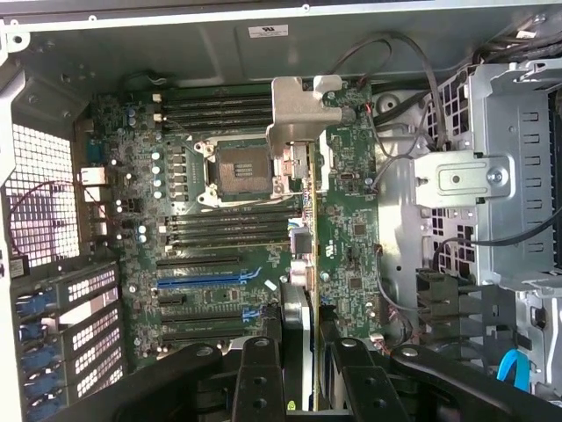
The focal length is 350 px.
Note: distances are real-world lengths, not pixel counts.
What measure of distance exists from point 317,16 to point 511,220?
23.7cm

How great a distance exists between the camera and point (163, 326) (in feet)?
1.234

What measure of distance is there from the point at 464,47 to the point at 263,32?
18.9 cm

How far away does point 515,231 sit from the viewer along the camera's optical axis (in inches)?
11.89

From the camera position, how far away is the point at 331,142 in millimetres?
373

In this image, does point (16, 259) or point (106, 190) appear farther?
point (106, 190)

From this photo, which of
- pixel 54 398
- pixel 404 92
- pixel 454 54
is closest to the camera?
pixel 54 398

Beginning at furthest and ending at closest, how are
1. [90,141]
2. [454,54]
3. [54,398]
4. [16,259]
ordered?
1. [90,141]
2. [454,54]
3. [54,398]
4. [16,259]

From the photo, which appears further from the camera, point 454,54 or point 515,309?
point 454,54

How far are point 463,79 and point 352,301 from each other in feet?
0.797

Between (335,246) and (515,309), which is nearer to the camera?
(515,309)

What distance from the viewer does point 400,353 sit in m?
0.100

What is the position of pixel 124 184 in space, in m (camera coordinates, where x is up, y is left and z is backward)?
(0.033, 0.167, -0.370)

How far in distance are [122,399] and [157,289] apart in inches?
12.38

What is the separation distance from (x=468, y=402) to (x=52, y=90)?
326mm

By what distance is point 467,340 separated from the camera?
1.000ft

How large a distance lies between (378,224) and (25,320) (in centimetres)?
32.7

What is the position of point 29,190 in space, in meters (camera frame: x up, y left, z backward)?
(0.020, 0.196, -0.267)

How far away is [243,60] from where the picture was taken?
1.031 ft

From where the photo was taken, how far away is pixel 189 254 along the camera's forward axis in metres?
0.372

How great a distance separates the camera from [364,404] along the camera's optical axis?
7.4 centimetres

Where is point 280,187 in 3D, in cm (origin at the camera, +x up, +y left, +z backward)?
(2.9, -0.1, -36.8)

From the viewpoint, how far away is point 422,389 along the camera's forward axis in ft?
0.305
